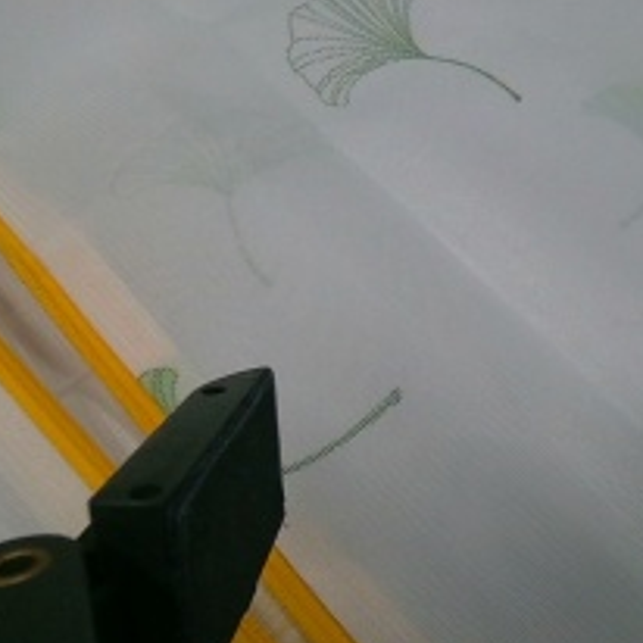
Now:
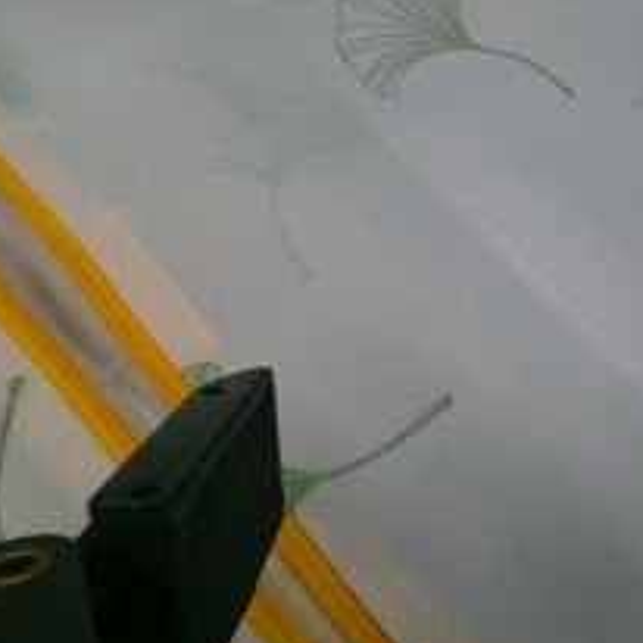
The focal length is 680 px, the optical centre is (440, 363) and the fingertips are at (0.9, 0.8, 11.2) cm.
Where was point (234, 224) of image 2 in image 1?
[190, 234]
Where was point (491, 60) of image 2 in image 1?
[441, 69]
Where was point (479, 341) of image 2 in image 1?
[428, 339]
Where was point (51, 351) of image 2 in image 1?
[8, 360]
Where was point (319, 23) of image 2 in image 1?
[271, 37]
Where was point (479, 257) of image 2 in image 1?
[429, 258]
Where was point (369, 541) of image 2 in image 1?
[322, 535]
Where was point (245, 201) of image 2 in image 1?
[200, 211]
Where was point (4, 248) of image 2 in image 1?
out of view
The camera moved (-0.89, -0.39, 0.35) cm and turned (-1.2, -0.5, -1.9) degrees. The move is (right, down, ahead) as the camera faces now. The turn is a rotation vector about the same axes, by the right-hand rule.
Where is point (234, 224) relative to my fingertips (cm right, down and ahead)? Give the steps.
Match in image 1: (190, 234)
Lens distortion: small
With the camera's turn undone = (190, 234) rotated by (1.2, 0.5, 1.9) degrees = (200, 211)
Parallax in x = 200 − 234 = -34 px
Pixels from centre = 200 − 440 = -240 px
Depth = (focal length × move right − pixels from centre × move ahead) / parallax = (680 × (-0.89) − (-240) × 0.35) / (-34) = (-605.2 − (-84)) / (-34) = -521.2 / (-34) = 15.3 cm
Right of the camera = (x − centre x) × depth / focal length = (234 − 440) × 15.3 / 680 = -4.6 cm
Down from the camera = (y − centre y) × depth / focal length = (224 − 363) × 15.3 / 680 = -3.1 cm
Offset = (right, down, depth) − fingertips = (-4.6, -3.1, 15.3) − (0.9, 0.8, 11.2) = (-5.5, -3.9, 4.1) cm
Between the fingers? no
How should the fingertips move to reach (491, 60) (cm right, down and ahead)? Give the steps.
Match in image 1: (441, 69)
Lens distortion: small
With the camera's turn undone = (441, 69) rotated by (1.2, 0.5, 1.9) degrees = (457, 52)
Parallax in x = 457 − 491 = -34 px
Pixels from centre = 457 − 440 = 17 px
Depth = (focal length × move right − pixels from centre × move ahead) / parallax = (680 × (-0.89) − 17 × 0.35) / (-34) = (-605.2 − 5.95) / (-34) = -611.15 / (-34) = 18.0 cm
Right of the camera = (x − centre x) × depth / focal length = (491 − 440) × 18.0 / 680 = 1.4 cm
Down from the camera = (y − centre y) × depth / focal length = (60 − 363) × 18.0 / 680 = -8.0 cm
Offset = (right, down, depth) − fingertips = (1.4, -8.0, 18.0) − (0.9, 0.8, 11.2) = (0.5, -8.8, 6.8) cm
Between the fingers? no
